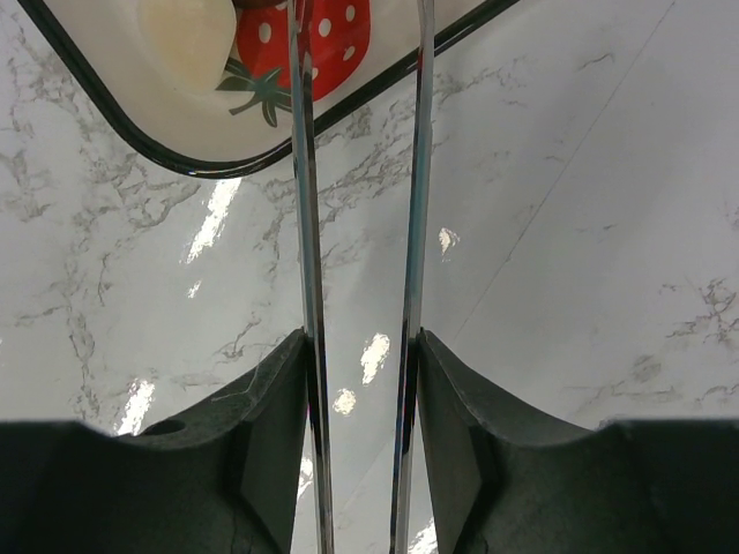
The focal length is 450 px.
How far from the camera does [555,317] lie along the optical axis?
0.623 ft

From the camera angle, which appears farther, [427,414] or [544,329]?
[544,329]

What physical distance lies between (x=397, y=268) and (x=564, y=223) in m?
0.07

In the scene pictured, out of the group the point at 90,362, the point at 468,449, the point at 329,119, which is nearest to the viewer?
the point at 468,449

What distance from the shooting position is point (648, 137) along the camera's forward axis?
0.550 ft

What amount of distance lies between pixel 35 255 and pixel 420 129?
0.555ft

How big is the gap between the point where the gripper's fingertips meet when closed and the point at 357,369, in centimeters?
5.5

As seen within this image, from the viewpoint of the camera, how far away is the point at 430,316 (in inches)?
7.55

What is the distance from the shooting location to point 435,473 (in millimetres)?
104

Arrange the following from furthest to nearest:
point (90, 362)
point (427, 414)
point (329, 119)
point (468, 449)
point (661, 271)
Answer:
point (90, 362) > point (661, 271) > point (329, 119) > point (427, 414) > point (468, 449)

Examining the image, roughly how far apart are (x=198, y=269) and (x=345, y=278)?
2.45 inches

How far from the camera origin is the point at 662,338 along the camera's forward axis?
0.19 meters

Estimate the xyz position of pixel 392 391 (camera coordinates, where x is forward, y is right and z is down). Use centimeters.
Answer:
(20.3, 1.1, 5.1)

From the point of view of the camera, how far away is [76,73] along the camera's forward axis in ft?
0.50

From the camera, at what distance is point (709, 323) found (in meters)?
0.19

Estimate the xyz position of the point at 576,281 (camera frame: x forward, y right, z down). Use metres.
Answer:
(0.185, 0.086, 0.001)

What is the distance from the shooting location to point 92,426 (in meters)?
0.21

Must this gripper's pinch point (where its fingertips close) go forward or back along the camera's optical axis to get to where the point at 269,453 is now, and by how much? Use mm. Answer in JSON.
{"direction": "back", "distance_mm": 64}

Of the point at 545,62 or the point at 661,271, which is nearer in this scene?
the point at 545,62

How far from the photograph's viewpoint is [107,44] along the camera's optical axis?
6.23 inches

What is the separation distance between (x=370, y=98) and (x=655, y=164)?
0.367 ft

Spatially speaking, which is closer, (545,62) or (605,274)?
(545,62)

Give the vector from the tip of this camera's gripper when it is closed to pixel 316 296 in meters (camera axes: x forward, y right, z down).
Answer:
(0.043, -0.019, -0.013)

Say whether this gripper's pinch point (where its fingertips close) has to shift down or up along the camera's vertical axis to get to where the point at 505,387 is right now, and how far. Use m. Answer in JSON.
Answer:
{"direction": "down", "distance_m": 0.028}

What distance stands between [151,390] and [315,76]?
0.16m

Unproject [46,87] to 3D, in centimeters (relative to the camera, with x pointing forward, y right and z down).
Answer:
(17.0, -12.2, -7.3)

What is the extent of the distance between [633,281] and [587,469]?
6.74 inches
